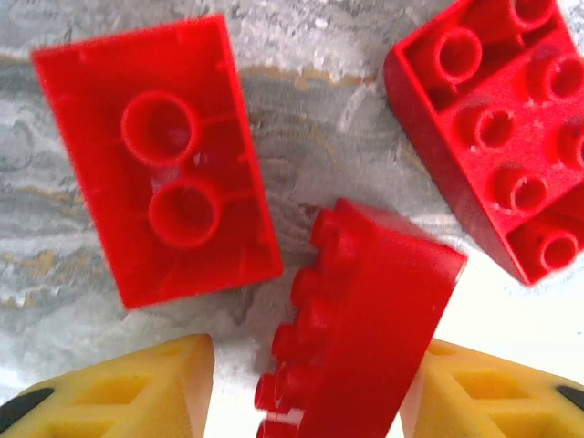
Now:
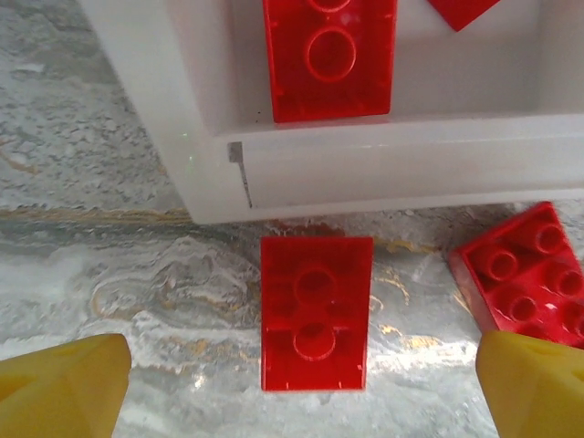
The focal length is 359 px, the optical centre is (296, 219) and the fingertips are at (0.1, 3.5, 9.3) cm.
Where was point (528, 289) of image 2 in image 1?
[502, 98]
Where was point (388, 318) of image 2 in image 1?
[311, 193]
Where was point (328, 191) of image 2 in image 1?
out of view
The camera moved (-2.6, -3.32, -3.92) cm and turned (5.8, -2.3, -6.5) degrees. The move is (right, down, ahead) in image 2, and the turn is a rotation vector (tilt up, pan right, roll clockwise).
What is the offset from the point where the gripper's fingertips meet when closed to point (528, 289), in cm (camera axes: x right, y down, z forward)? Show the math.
Match in image 1: (502, 98)
Lens distortion: small
Corrected for the turn = (502, 98) rotated by (-5.8, 2.3, 6.5) degrees = (526, 159)
Disparity in y = 159 - 289 = -130 px
Pixels from centre = 159 - 219 = -60 px
Depth = (focal length · move down - pixels from centre · move ahead) / disparity = (359 · (-3.32) - (-60) · (-3.92)) / (-130) = (-1191.88 - 235.2) / (-130) = -1427.08 / (-130) = 11.0 cm
Right of the camera = (x - centre x) · depth / focal length = (528 - 296) · 11.0 / 359 = 7.1 cm
Down from the camera = (y - centre y) · depth / focal length = (289 - 219) · 11.0 / 359 = 2.1 cm
Offset = (right, down, depth) - fingertips = (7.1, 2.1, 11.0) - (0.1, 3.5, 9.3) = (7.0, -1.4, 1.7) cm
Between the fingers? no
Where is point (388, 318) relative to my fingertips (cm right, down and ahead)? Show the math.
Match in image 1: (311, 193)
Lens distortion: small
Corrected for the turn = (311, 193) rotated by (-5.8, 2.3, 6.5) degrees = (326, 232)
Disparity in y = 232 - 318 = -86 px
Pixels from centre = 232 - 219 = 13 px
Depth = (focal length · move down - pixels from centre · move ahead) / disparity = (359 · (-3.32) - 13 · (-3.92)) / (-86) = (-1191.88 - (-50.96)) / (-86) = -1140.92 / (-86) = 13.3 cm
Right of the camera = (x - centre x) · depth / focal length = (388 - 296) · 13.3 / 359 = 3.4 cm
Down from the camera = (y - centre y) · depth / focal length = (318 - 219) · 13.3 / 359 = 3.7 cm
Offset = (right, down, depth) - fingertips = (3.4, 3.7, 13.3) - (0.1, 3.5, 9.3) = (3.3, 0.2, 4.0) cm
Between the fingers? no
